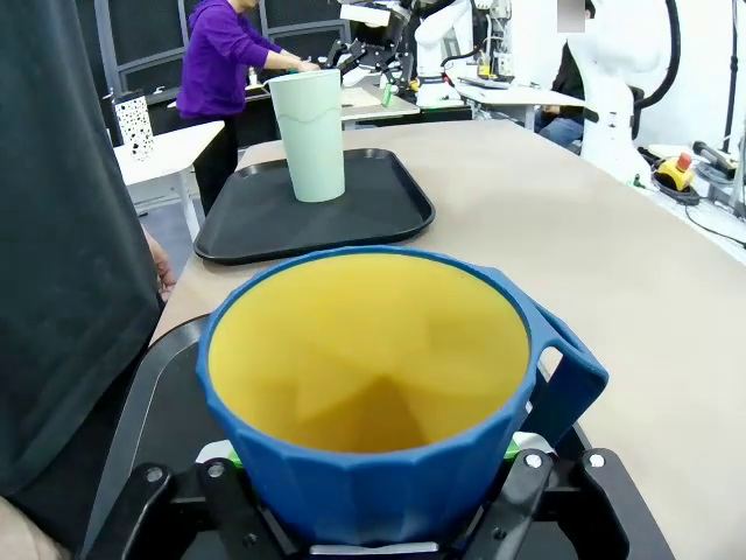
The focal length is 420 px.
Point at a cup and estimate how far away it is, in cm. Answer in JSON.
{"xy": [373, 407], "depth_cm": 14.8}
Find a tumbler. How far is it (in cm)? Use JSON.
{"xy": [309, 134], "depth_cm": 46.7}
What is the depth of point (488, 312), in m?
0.114
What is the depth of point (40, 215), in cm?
23.8
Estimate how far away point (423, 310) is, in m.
0.130
